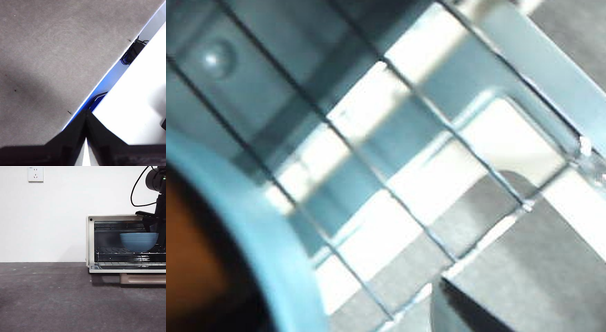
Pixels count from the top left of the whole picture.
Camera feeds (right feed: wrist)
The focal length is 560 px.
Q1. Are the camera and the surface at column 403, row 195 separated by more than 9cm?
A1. Yes

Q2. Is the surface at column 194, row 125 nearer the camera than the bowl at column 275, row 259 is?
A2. No

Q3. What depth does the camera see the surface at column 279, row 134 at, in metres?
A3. 0.214m

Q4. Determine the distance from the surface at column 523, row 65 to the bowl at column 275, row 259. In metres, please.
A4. 0.117m

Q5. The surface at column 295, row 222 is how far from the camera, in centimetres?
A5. 20.7cm

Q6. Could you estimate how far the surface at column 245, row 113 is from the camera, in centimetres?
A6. 22.1cm

